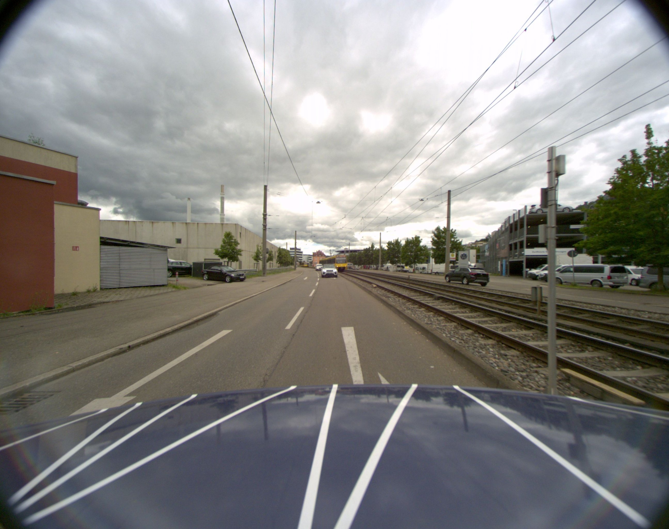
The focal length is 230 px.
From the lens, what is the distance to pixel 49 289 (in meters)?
7.38

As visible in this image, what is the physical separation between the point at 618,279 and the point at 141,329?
3063 centimetres

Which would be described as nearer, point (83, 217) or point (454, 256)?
point (83, 217)

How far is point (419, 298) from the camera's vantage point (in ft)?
37.7

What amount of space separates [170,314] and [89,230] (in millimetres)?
6963

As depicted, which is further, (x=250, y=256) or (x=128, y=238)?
(x=250, y=256)

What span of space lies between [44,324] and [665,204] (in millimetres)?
27489

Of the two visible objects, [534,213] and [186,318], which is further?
[534,213]

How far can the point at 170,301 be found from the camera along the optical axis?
33.9 ft

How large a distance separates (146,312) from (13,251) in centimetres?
370

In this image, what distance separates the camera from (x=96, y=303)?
8.92 m

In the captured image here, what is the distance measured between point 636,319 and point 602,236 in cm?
1270

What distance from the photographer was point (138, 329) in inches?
243

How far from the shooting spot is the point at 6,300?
263 inches

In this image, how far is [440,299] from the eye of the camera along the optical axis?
9.95 meters

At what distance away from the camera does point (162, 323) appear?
22.9ft

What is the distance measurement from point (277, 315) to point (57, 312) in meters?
6.87

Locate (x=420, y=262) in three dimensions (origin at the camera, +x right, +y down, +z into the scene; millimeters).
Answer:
(17193, -941, 48015)

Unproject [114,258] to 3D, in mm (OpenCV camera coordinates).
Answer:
(-10788, -438, 11478)

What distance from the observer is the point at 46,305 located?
7228 millimetres

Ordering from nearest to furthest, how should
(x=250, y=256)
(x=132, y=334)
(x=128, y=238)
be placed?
(x=132, y=334), (x=128, y=238), (x=250, y=256)

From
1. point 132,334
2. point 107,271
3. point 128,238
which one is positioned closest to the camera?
point 132,334

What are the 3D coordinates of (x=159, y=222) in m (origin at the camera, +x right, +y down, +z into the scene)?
(-24.74, -6.30, 32.92)
